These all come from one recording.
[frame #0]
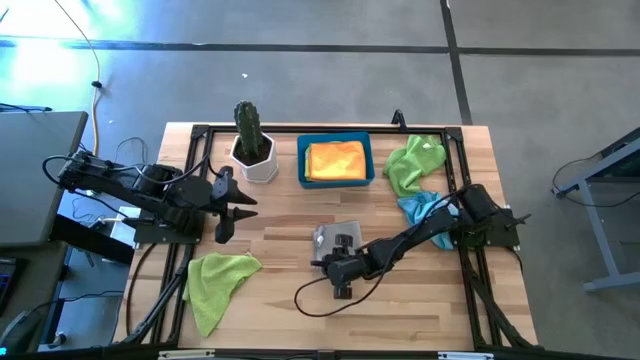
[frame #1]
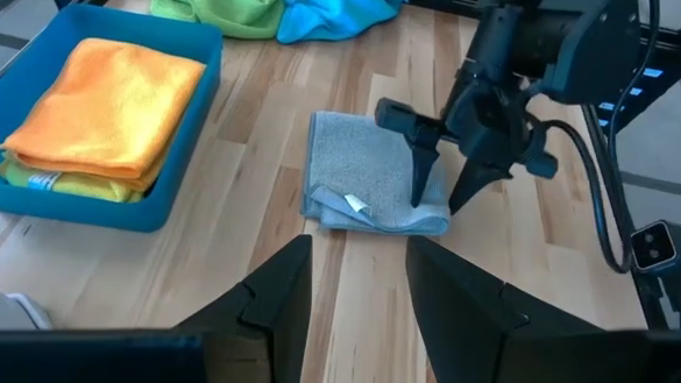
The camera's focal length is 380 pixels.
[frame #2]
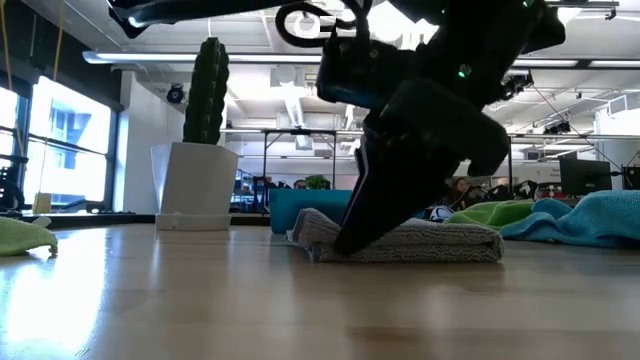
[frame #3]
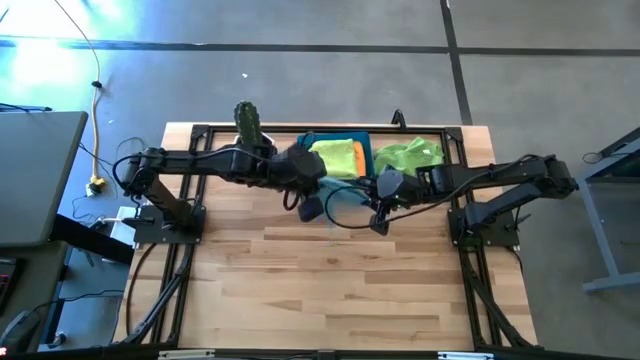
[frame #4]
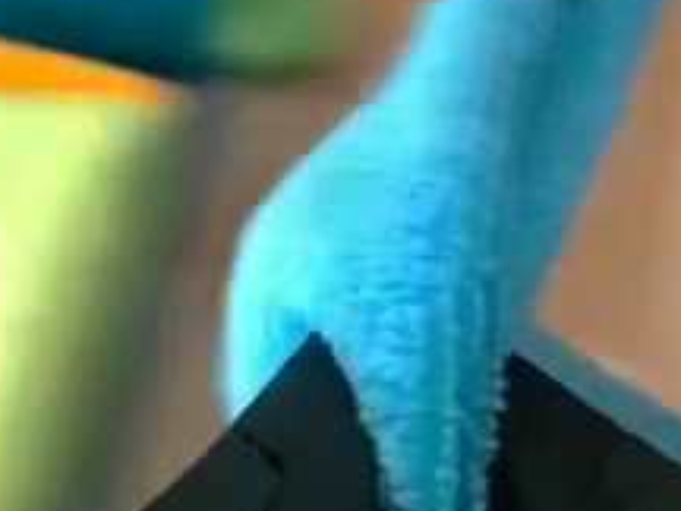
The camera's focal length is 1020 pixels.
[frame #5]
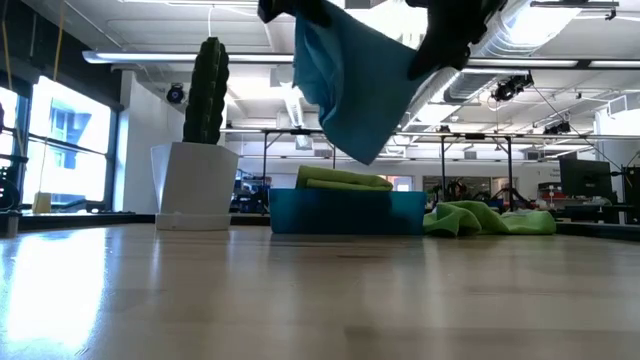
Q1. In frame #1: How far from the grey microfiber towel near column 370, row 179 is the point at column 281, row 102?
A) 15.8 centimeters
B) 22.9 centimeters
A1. A)

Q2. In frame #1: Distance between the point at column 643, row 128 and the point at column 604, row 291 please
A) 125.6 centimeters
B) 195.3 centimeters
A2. B)

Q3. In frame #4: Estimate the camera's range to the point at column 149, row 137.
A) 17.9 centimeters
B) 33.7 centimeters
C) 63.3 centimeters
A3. B)

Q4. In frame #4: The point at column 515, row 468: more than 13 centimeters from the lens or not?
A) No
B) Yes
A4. A)

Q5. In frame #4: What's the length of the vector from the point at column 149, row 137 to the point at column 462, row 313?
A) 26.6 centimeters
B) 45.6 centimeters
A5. A)

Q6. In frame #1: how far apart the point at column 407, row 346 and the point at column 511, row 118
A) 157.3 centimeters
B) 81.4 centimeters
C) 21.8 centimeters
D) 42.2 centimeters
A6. C)

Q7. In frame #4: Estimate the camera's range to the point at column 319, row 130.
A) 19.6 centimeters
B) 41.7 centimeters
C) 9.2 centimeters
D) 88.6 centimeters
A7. B)

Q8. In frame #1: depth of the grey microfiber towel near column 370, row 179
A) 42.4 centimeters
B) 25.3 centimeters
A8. A)

